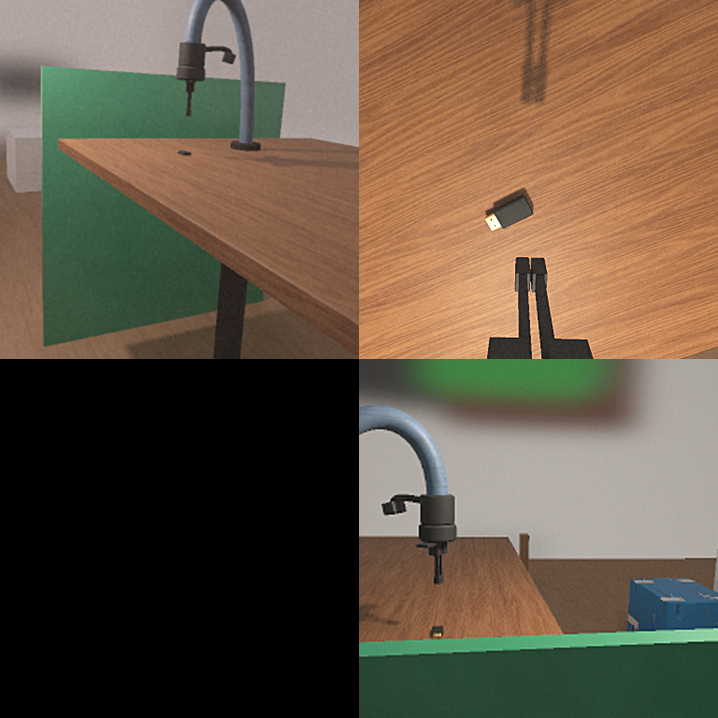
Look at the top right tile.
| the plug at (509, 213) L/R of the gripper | left |
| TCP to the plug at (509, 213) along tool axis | 4 inches |
